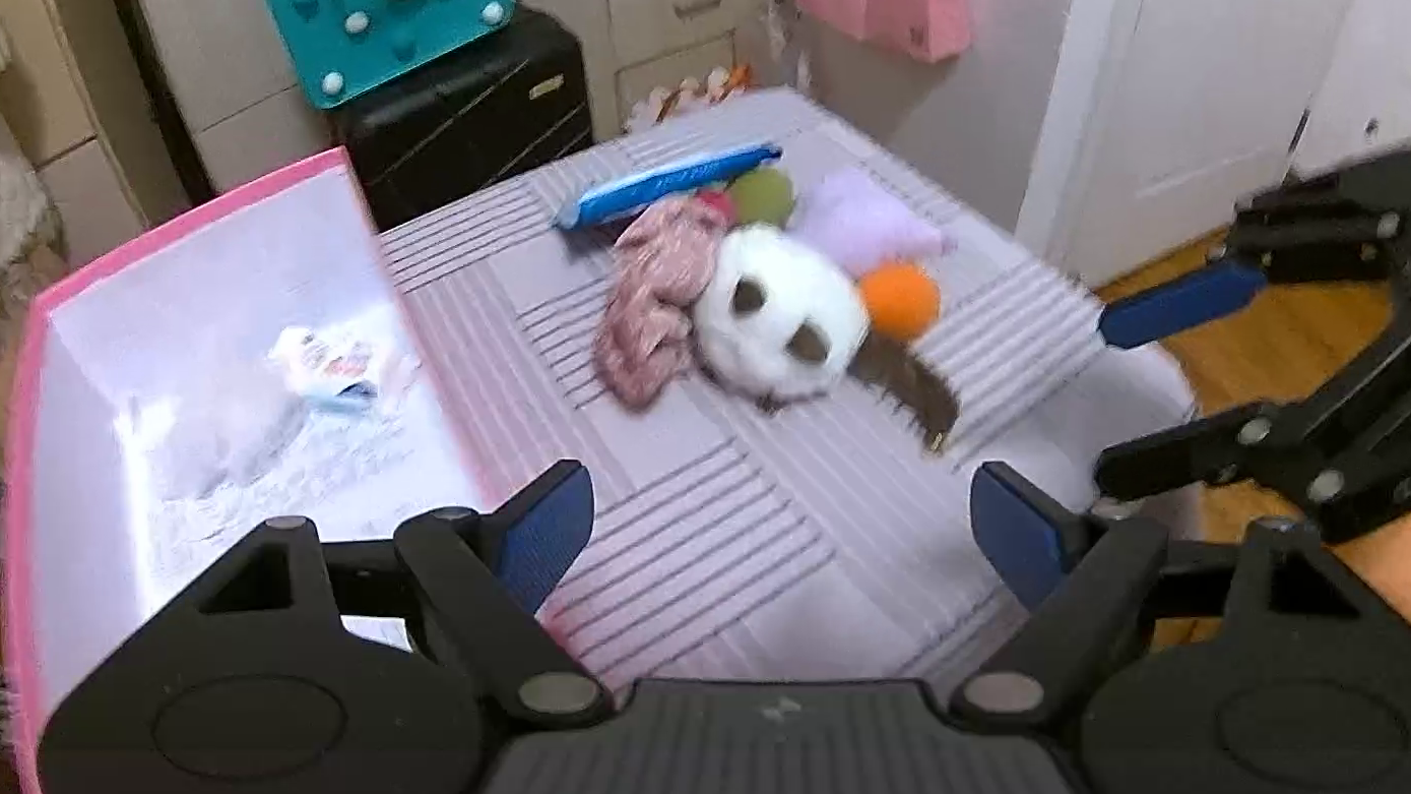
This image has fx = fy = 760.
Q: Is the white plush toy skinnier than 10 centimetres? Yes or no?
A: Yes.
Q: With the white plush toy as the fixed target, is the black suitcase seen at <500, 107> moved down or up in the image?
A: down
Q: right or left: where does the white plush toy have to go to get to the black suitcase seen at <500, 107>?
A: left
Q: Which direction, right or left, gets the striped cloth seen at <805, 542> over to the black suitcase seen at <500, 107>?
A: left
